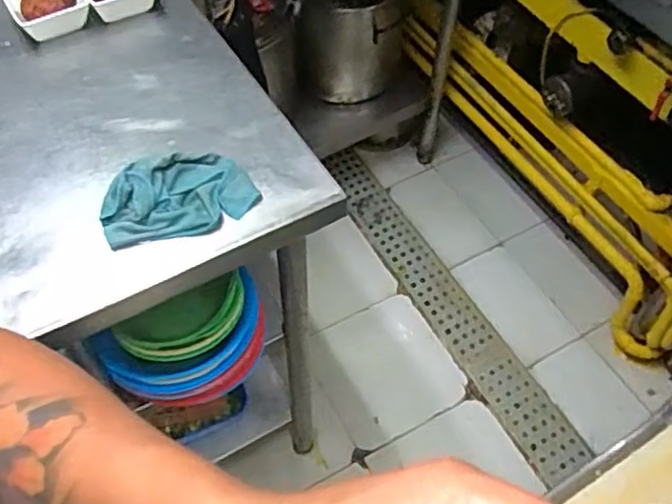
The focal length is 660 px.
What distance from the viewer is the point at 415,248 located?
1.76m

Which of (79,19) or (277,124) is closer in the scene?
(277,124)

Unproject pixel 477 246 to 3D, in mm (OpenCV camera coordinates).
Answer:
(370, -18, 1762)

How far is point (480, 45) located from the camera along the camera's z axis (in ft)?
5.31

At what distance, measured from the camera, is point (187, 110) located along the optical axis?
798 millimetres

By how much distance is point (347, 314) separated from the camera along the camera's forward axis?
1625 mm

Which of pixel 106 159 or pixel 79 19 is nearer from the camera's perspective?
pixel 106 159

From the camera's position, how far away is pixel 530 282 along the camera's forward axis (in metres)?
1.70

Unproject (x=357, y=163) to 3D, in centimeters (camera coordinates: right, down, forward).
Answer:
(5.8, -25.0, 183.8)

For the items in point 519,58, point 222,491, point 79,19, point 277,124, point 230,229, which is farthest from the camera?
point 519,58

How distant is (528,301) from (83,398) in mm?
1495

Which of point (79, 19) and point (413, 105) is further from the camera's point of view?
point (413, 105)

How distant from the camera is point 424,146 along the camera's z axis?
6.300ft

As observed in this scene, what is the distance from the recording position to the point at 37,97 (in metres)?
0.81

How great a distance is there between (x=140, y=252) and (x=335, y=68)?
1.04m

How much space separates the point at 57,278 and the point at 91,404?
0.40m

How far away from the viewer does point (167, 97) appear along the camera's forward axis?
32.06 inches

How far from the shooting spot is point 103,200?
69.9cm

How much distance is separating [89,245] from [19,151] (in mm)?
178

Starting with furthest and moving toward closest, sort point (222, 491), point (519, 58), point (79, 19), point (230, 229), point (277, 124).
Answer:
point (519, 58), point (79, 19), point (277, 124), point (230, 229), point (222, 491)

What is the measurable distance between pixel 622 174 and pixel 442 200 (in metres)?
0.56

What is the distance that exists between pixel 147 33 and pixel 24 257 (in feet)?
1.23

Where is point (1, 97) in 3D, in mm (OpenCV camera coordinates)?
(-430, -198, 817)
